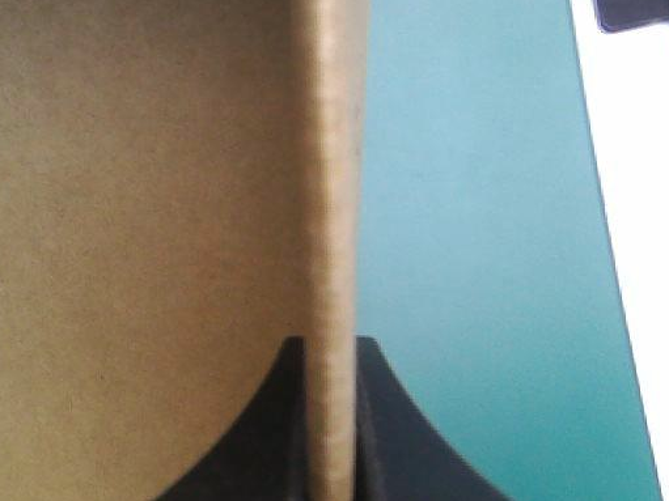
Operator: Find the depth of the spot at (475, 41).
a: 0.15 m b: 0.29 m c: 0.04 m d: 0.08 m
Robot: b
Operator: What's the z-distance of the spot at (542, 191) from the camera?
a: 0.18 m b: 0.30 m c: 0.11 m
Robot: b
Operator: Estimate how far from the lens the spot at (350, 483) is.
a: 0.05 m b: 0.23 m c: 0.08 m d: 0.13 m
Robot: c
